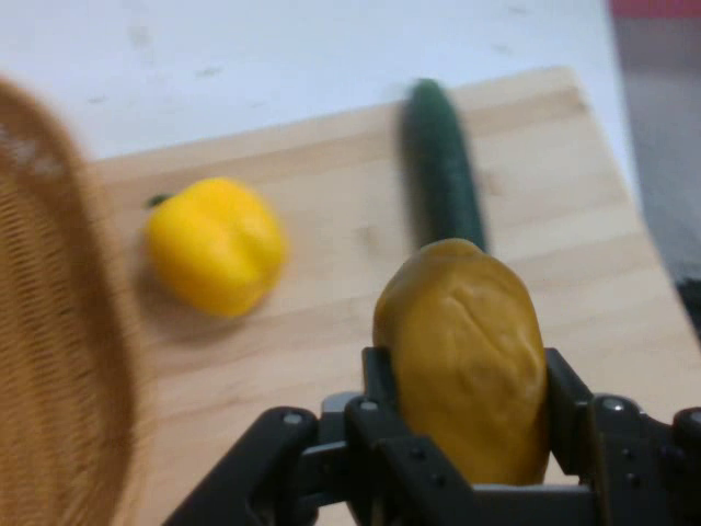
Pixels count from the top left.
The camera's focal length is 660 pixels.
> If I flick the yellow-orange pepper near (215, 238) sideways toward whichever left-or-right border of the image is closest, does it go left or right?
Left.
> If x runs from the photo's left edge rightward, is the yellow-orange pepper near (215, 238)'s x minus the cucumber near (444, 197)'s x negative?
Yes.
